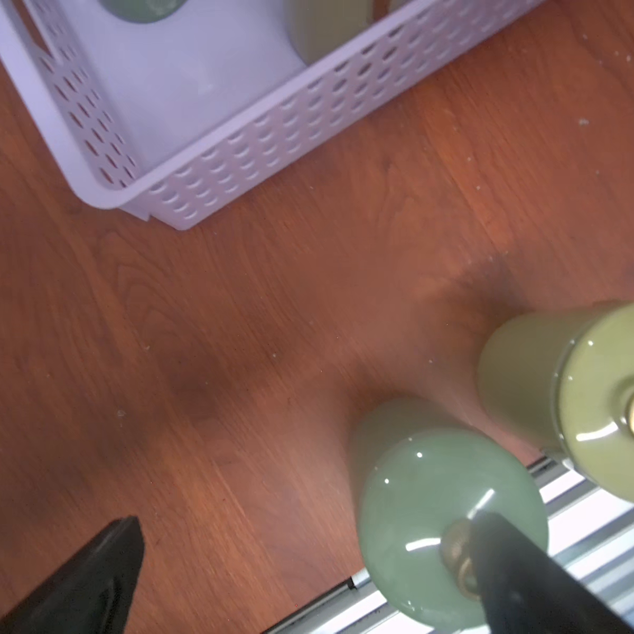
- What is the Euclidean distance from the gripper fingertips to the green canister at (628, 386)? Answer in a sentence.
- From the end effector fingertips to the green canister at (628, 386) it is 13.4 cm.
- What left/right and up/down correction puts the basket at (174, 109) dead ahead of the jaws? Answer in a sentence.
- Getting the TCP in line with the basket at (174, 109) takes 9.1 cm left and 10.2 cm up.
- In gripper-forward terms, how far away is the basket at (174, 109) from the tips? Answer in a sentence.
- The forward distance from the fingertips along the gripper's pointing direction to the basket at (174, 109) is 21.3 cm.
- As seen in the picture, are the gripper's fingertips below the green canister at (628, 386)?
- Yes.
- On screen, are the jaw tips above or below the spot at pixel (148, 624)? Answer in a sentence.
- The jaw tips appear above the spot at pixel (148, 624) in the camera image.
